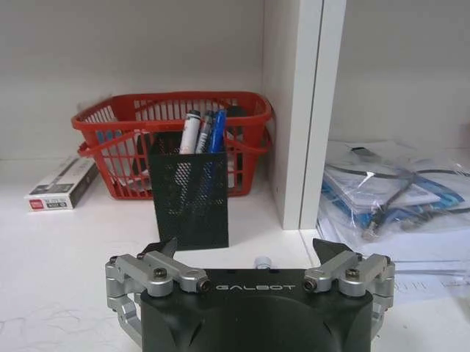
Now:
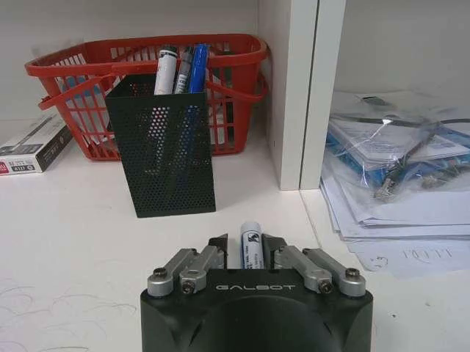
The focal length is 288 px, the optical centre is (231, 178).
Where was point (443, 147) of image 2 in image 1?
[418, 194]
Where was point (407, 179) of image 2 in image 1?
[388, 222]
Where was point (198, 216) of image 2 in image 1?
[214, 251]
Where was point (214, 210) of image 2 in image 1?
[227, 245]
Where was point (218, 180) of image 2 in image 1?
[229, 220]
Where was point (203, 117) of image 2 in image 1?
[221, 170]
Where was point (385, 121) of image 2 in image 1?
[369, 173]
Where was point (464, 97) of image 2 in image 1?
[440, 147]
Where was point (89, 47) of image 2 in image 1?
[116, 100]
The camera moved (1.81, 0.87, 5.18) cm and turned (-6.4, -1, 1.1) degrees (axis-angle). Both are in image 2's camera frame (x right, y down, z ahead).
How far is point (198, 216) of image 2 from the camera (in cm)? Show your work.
In image 1: (214, 251)
Lens distortion: small
Without the rotation = (214, 251) rotated by (6.4, 1, -1.1) degrees = (220, 218)
Parallax in x = 220 - 198 = 22 px
Pixels from centre = 220 - 231 = -11 px
Depth = (focal length * move right - pixels from centre * move ahead) / parallax = (288 * 1.81 - (-11) * 5.18) / 22 = (521.28 - (-56.98)) / 22 = 578.26 / 22 = 26.3 cm
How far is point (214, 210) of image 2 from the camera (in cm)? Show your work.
In image 1: (227, 245)
Lens distortion: small
Without the rotation = (227, 245) rotated by (6.4, 1, -1.1) degrees = (233, 212)
Parallax in x = 233 - 214 = 19 px
Pixels from centre = 233 - 231 = 2 px
Depth = (focal length * move right - pixels from centre * move ahead) / parallax = (288 * 1.81 - 2 * 5.18) / 19 = (521.28 - 10.36) / 19 = 510.92 / 19 = 26.9 cm
